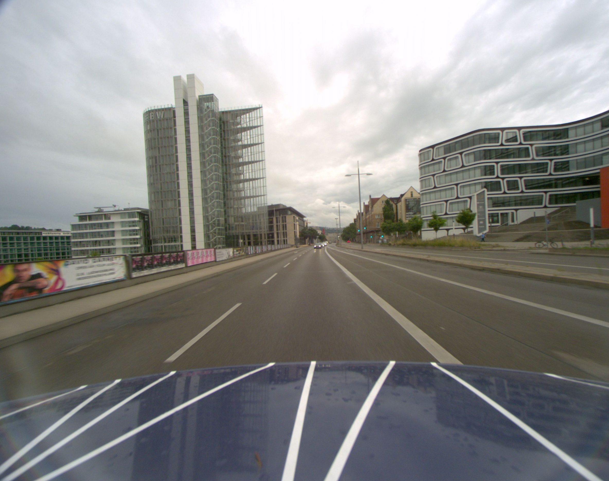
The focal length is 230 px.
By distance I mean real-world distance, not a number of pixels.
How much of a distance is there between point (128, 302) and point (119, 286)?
2.10 metres

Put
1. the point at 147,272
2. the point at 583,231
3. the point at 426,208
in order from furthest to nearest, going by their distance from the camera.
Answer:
the point at 426,208 > the point at 583,231 > the point at 147,272

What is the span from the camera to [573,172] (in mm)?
48713

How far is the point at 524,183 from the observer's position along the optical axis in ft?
163

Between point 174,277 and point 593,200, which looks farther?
point 593,200

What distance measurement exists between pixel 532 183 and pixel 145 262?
7893cm

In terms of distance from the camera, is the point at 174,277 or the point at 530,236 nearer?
the point at 174,277

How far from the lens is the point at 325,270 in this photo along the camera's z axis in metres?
13.0

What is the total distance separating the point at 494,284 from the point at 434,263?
23.8ft

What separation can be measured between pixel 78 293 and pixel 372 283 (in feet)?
30.1

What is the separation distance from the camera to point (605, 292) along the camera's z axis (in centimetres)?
581

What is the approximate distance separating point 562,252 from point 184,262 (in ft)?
88.0

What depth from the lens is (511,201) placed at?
51.3 metres

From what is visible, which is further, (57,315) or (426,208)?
(426,208)

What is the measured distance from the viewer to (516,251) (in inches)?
839

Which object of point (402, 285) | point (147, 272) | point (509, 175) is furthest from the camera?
point (509, 175)

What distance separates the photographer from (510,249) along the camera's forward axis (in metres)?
24.5

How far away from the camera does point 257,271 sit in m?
14.2

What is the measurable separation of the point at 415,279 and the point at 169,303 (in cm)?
870

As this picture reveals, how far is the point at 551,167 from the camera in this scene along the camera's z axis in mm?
49552

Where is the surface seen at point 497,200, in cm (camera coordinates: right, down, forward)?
(4719, -975, 5524)

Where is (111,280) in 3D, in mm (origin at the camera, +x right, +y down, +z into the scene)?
(-6447, 1366, 8092)

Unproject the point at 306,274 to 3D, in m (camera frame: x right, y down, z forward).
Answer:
(0.12, 1.76, 11.97)
